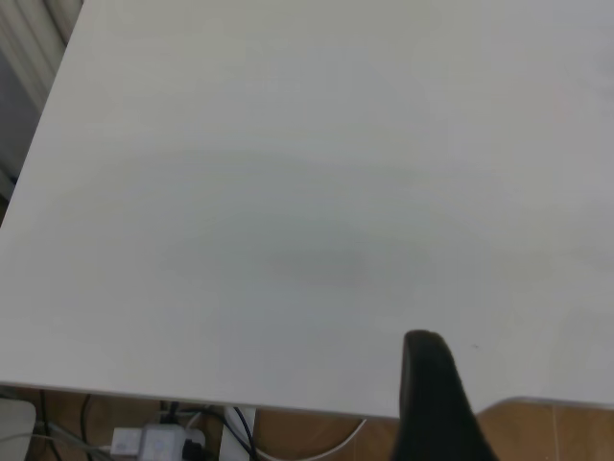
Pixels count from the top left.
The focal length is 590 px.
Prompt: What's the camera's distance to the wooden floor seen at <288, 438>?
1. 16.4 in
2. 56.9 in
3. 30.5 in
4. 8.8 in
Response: 2

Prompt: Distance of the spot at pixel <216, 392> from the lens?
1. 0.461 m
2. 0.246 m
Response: 1

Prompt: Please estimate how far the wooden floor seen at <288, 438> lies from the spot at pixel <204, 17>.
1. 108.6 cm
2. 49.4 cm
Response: 1

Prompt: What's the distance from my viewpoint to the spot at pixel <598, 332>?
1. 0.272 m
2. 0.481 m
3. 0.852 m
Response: 2

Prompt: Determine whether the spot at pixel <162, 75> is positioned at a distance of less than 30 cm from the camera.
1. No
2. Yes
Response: 1

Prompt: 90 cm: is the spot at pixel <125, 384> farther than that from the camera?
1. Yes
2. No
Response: 2

